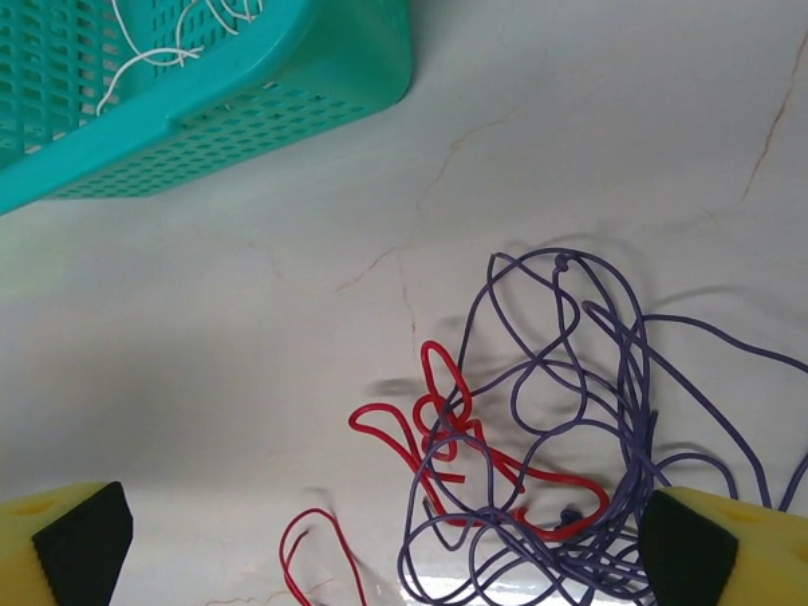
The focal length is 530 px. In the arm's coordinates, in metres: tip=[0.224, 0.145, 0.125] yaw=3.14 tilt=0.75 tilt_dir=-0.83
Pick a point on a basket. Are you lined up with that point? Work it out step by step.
Basket: at (315, 66)
Going straight down, the gripper lands at: (549, 433)
Error right in the image ≈ -0.051 m
Error up in the image ≈ 0.117 m
Image right, in the arm's axes = (cos(yaw), sin(yaw)) = (cos(3.14), sin(3.14)) = (-1.000, 0.002)
Image up, in the arm's axes = (-sin(yaw), cos(yaw)) = (-0.002, -1.000)
Move = error right × image right + error up × image up = -0.051 × (-1.000, 0.002) + 0.117 × (-0.002, -1.000) = (0.051, -0.117) m
New position = tip + move = (0.224, 0.145) + (0.051, -0.117) = (0.275, 0.028) m
Length of the move = √(0.051² + (-0.117)²) = 0.128 m
Lined up (within 0.02 m)? 0.128 ≥ 0.02, so no
